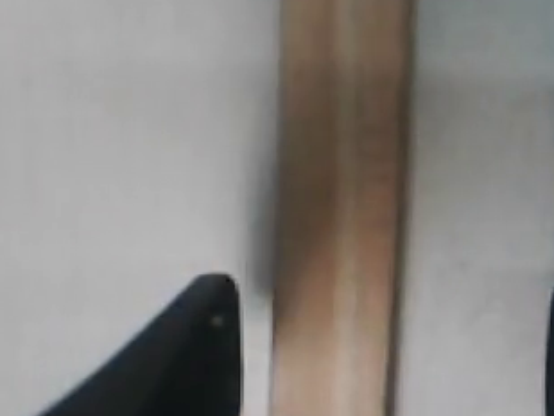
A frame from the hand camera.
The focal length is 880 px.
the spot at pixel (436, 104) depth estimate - 0.120 m
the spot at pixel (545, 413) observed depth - 0.118 m
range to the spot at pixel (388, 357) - 0.130 m
